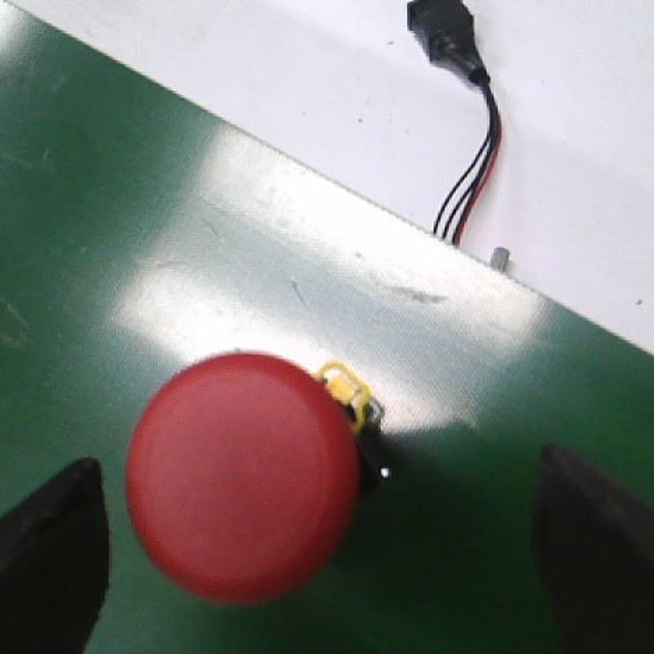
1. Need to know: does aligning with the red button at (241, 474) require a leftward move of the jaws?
yes
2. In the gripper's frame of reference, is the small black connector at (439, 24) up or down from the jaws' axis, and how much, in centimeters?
It's 8.4 centimeters up in the gripper's frame.
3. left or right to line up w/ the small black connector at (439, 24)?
Confirmed: right.
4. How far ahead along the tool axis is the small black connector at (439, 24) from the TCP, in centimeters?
Approximately 19.4 centimeters.
